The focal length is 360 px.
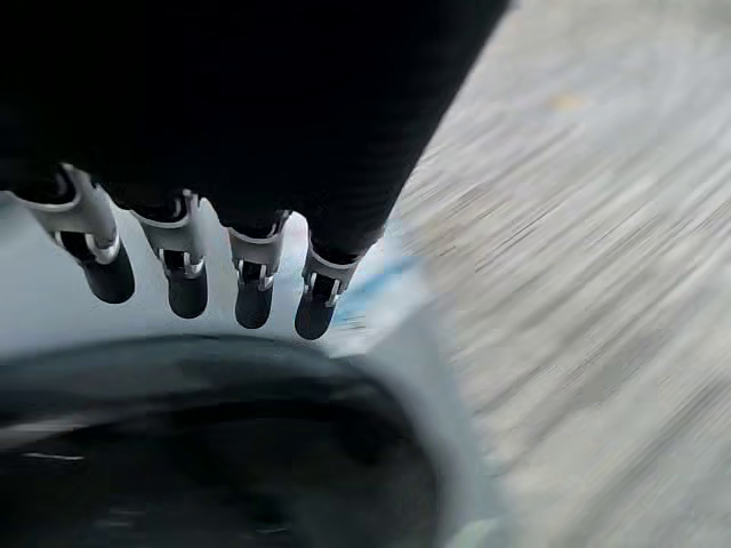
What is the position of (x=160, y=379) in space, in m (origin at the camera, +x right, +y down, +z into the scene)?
(-0.097, 0.046, 0.188)

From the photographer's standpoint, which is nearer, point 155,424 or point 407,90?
point 407,90

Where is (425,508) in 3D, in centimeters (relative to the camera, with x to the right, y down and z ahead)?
(5.4, 15.0, 25.0)

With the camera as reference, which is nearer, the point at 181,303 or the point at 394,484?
the point at 181,303

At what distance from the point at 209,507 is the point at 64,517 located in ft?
0.220

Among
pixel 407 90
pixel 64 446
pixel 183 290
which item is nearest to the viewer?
pixel 407 90

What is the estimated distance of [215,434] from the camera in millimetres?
199

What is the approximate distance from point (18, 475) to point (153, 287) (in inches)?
4.38

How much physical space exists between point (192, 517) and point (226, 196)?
0.197 metres

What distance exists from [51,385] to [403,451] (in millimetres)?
201

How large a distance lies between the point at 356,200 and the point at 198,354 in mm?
163

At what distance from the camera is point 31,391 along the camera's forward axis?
16.7cm

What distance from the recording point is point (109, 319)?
0.580 ft

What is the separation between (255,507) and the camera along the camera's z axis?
20.2cm

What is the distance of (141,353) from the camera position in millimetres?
184

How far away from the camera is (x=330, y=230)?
0.072 m

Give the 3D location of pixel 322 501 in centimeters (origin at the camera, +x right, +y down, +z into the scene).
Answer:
(-1.5, 12.4, 21.4)

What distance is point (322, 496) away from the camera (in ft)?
0.701

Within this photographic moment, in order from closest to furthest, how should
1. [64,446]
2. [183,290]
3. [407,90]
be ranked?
[407,90] → [183,290] → [64,446]

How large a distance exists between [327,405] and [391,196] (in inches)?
7.09

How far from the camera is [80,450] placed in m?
0.179

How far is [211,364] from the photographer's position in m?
0.197
